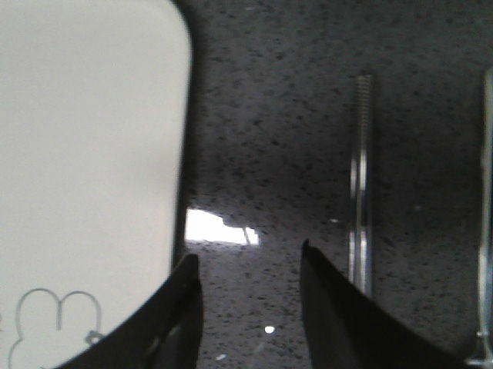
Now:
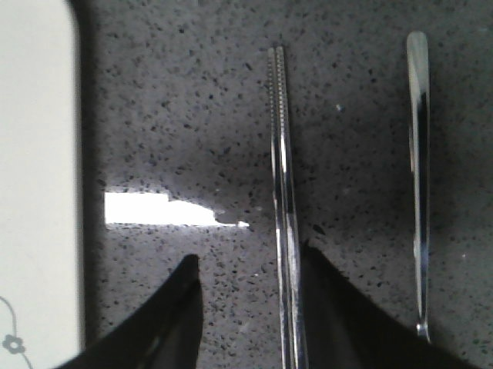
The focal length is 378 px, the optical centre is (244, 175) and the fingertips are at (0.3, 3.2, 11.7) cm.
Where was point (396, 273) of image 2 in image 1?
[458, 285]
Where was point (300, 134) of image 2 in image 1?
[379, 154]
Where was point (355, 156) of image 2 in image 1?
[428, 176]
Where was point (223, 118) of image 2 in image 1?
[309, 136]
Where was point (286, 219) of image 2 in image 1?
[359, 231]
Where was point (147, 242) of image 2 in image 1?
[228, 247]
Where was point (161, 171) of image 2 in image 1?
[247, 183]
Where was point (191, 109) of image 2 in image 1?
[280, 128]
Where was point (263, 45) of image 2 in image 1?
[353, 73]
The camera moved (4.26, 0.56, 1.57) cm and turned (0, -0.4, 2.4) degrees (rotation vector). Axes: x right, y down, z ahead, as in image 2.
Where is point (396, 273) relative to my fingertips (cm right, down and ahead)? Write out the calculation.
Match in image 1: (458, 285)
Lens distortion: small
With the camera's turn undone = (458, 285) rotated by (0, 0.4, -2.4) degrees = (466, 276)
Parallax in x = 466 − 396 = 70 px
Pixels from centre = 466 − 244 = 222 px
Depth = (focal length × move right − pixels from centre × move ahead) ÷ parallax = (378 × 4.26 − 222 × 1.57) ÷ 70 = (1610.28 − 348.54) ÷ 70 = 1261.74 ÷ 70 = 18.0 cm
Right of the camera = (x − centre x) × depth ÷ focal length = (396 − 244) × 18.0 ÷ 378 = 7.2 cm
Down from the camera = (y − centre y) × depth ÷ focal length = (273 − 175) × 18.0 ÷ 378 = 4.7 cm
Offset = (right, down, depth) − fingertips = (7.2, 4.7, 18.0) − (0.3, 3.2, 11.7) = (6.9, 1.5, 6.3) cm
Would closing now pinch that exact spot? no
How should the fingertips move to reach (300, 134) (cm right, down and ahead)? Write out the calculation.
Match in image 1: (379, 154)
Lens distortion: small
With the camera's turn undone = (379, 154) rotated by (0, 0.4, -2.4) degrees = (381, 148)
Parallax in x = 381 − 300 = 81 px
Pixels from centre = 381 − 244 = 137 px
Depth = (focal length × move right − pixels from centre × move ahead) ÷ parallax = (378 × 4.26 − 137 × 1.57) ÷ 81 = (1610.28 − 215.09) ÷ 81 = 1395.19 ÷ 81 = 17.2 cm
Right of the camera = (x − centre x) × depth ÷ focal length = (300 − 244) × 17.2 ÷ 378 = 2.5 cm
Down from the camera = (y − centre y) × depth ÷ focal length = (134 − 175) × 17.2 ÷ 378 = -1.9 cm
Offset = (right, down, depth) − fingertips = (2.5, -1.9, 17.2) − (0.3, 3.2, 11.7) = (2.2, -5.1, 5.5) cm
Would closing now pinch that exact spot? no
